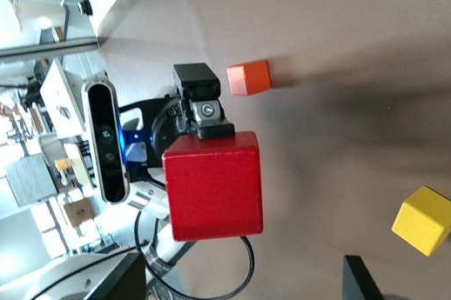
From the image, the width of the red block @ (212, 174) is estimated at 3 inches.
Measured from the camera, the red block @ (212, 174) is 9 inches away.
